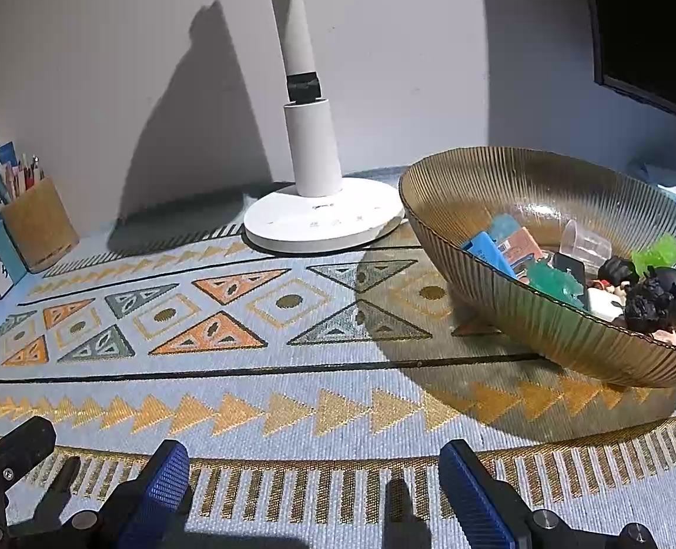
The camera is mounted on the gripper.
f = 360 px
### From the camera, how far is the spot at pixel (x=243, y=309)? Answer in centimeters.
25.0 cm.

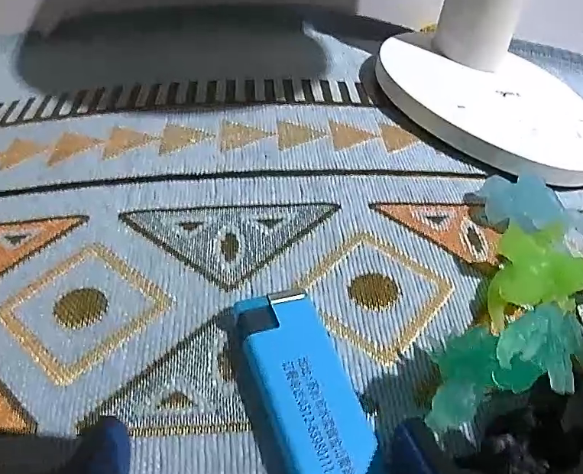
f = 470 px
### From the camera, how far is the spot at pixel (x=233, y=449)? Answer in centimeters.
11.6 cm.

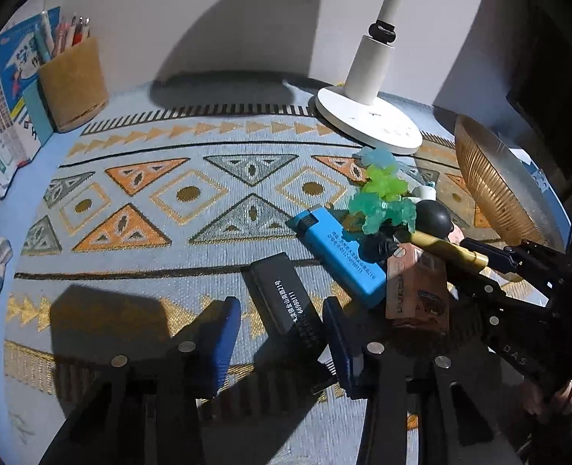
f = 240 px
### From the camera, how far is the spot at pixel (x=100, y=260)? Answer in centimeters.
12.3 cm.

